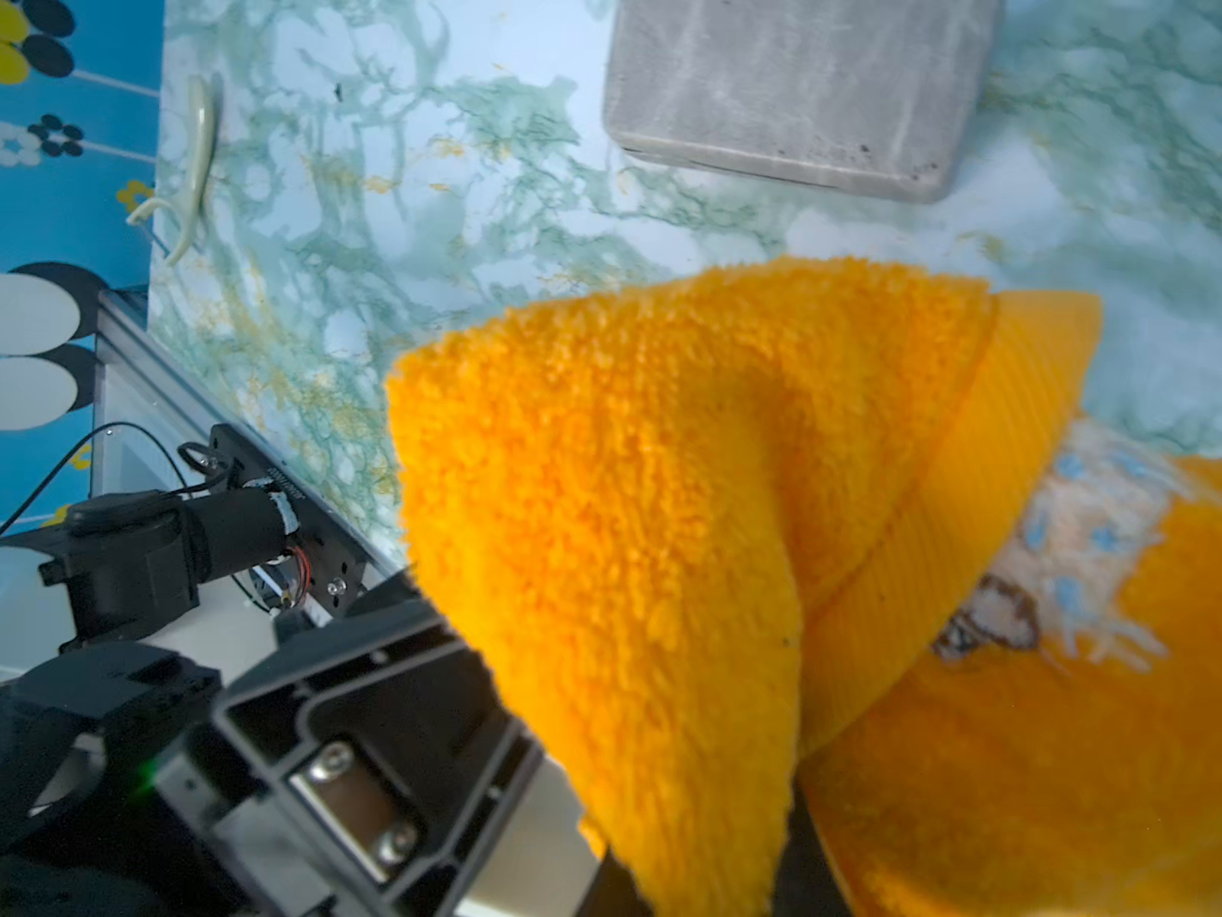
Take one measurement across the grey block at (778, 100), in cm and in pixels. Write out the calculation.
Physical span ≈ 15.8 cm
Edge pixels: (604, 100), (977, 100)
Span in pixels = 977 − 604 = 373 px
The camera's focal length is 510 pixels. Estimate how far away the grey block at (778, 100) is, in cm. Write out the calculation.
Depth = focal length × physical span / span in pixels = 510 × 15.8 / 373 = 21.6 cm
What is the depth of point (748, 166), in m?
0.226
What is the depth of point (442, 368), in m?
0.062
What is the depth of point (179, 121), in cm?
42.3
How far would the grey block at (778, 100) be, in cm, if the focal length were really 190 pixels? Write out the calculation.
Depth = focal length × physical span / span in pixels = 190 × 15.8 / 373 = 8.0 cm
